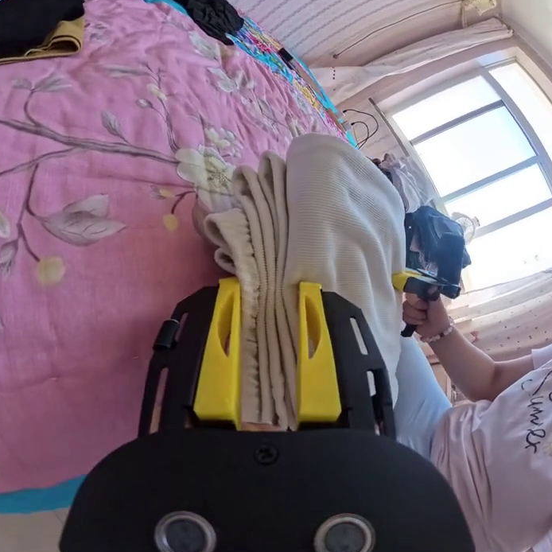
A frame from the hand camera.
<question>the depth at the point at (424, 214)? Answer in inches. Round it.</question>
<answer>33 inches</answer>
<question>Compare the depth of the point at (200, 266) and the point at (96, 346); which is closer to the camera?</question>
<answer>The point at (96, 346)</answer>
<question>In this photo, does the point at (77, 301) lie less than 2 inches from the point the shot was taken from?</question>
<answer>No</answer>
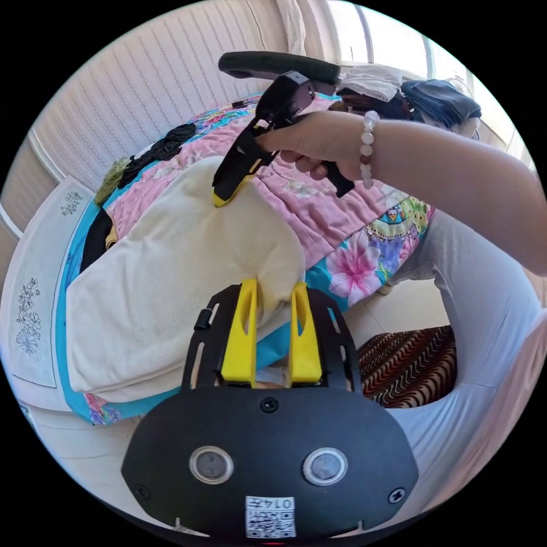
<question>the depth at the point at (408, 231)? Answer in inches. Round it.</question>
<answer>10 inches</answer>
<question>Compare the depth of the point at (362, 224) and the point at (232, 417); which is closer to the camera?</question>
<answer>The point at (232, 417)</answer>
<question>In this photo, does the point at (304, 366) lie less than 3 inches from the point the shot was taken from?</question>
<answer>Yes</answer>
